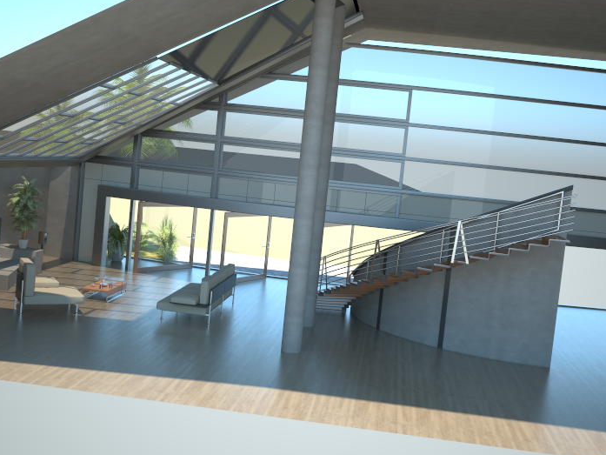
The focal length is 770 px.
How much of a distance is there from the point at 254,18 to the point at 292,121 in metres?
6.29

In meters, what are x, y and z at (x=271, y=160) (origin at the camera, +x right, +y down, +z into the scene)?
(-0.84, -1.80, 20.67)

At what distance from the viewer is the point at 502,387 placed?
1357 centimetres

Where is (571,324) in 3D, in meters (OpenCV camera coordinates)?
(6.98, 2.53, 19.96)

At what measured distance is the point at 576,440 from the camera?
36.7 ft

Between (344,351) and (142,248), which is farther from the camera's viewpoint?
(142,248)

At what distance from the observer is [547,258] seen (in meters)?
15.1

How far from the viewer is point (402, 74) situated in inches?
793

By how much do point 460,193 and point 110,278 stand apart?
30.2 ft

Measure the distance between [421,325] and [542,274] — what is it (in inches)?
108

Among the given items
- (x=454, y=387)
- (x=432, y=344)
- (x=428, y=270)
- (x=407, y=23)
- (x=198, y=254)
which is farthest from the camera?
(x=198, y=254)

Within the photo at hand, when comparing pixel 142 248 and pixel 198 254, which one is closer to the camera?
pixel 142 248

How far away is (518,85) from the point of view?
795 inches

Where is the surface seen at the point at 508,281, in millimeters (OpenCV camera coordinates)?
(4084, 1073, 15303)

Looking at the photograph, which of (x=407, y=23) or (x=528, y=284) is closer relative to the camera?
(x=528, y=284)

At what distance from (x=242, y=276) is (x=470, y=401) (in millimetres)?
10092

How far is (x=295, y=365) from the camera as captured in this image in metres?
13.7

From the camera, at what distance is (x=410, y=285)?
54.0 feet

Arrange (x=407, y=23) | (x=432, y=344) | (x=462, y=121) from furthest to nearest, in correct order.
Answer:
(x=462, y=121) > (x=407, y=23) > (x=432, y=344)

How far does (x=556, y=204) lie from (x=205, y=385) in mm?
7671

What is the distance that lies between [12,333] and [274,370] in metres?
4.82

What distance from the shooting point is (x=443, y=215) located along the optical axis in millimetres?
20454

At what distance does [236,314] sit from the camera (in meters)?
17.4
